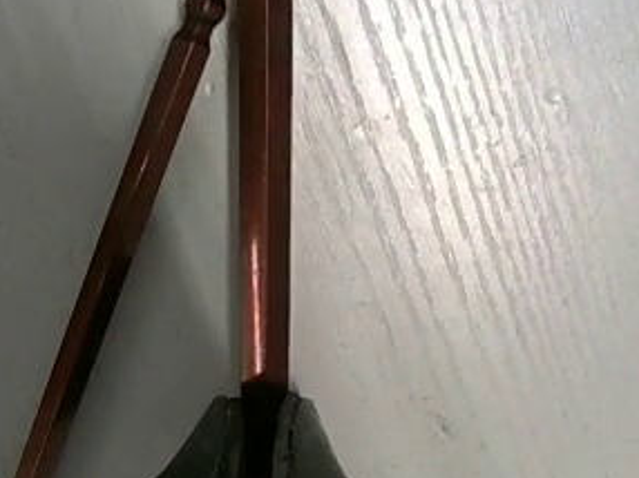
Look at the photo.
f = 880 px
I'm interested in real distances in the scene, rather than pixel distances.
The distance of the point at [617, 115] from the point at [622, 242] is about 2 cm.
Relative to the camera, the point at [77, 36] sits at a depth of 13 cm.
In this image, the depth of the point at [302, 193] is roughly 14 cm.
